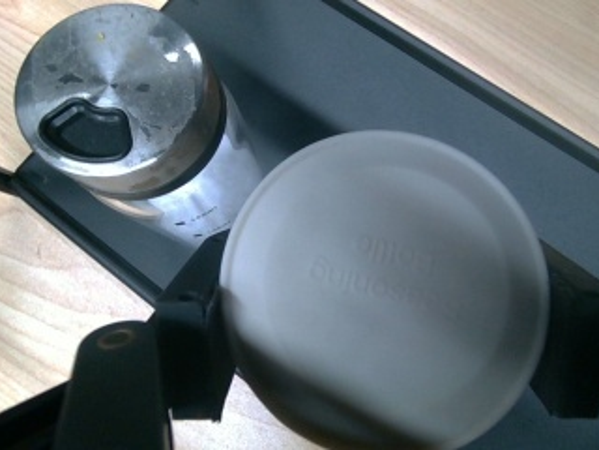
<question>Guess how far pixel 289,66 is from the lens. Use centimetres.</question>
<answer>26.9</answer>
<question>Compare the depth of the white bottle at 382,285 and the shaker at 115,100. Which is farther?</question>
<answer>shaker</answer>
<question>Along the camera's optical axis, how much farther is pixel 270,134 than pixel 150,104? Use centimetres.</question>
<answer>11.7</answer>
